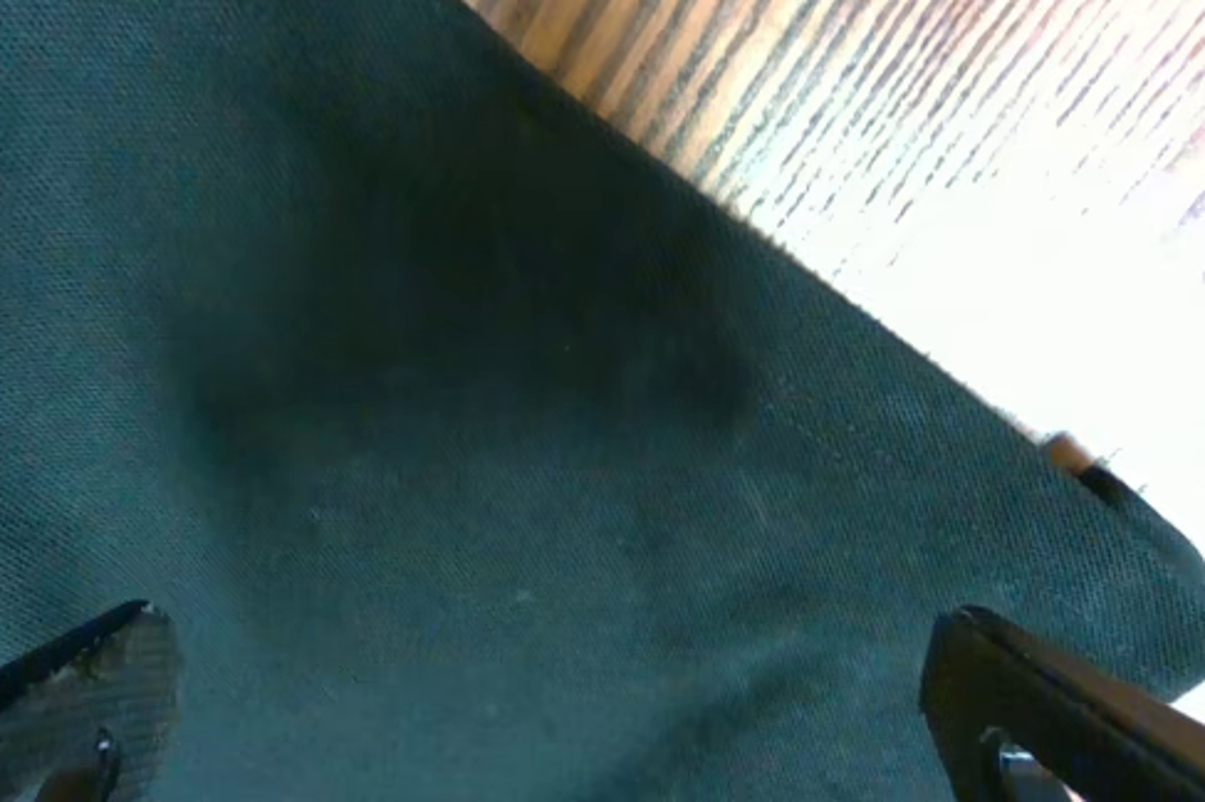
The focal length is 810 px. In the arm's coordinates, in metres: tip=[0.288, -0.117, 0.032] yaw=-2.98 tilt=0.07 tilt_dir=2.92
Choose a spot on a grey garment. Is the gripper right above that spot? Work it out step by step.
Grey garment: pixel (273, 342)
Spot straight below the gripper: (534, 460)
Gap right in the image: about -0.038 m
Gap up in the image: about 0.020 m
Image right, in the arm's axes = (cos(yaw), sin(yaw)) = (cos(-2.98), sin(-2.98)) = (-0.987, -0.161)
Image up, in the arm's axes = (-sin(yaw), cos(yaw)) = (0.161, -0.987)
Move = gap right * image right + gap up * image up = -0.038 * (-0.987, -0.161) + 0.020 * (0.161, -0.987) = (0.041, -0.014) m
Target = tip + move = (0.288, -0.117) + (0.041, -0.014) = (0.329, -0.131) m
Distance to move = sqrt(0.041^2 + (-0.014)^2) = 0.043 m
Lined up (within 0.02 m)? 0.043 >= 0.02, so no
